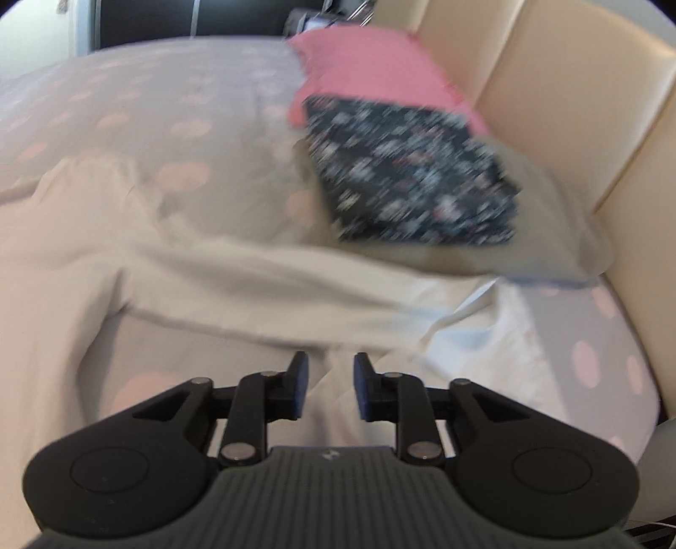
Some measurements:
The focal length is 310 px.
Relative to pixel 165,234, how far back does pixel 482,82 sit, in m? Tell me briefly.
Approximately 0.421 meters.
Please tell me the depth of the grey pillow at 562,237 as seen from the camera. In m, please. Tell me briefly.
I'd estimate 0.410 meters.
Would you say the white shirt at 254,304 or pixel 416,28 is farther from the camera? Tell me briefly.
Pixel 416,28.
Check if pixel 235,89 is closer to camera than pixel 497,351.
no
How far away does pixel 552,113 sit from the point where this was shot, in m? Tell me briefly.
It's 0.547 meters away.
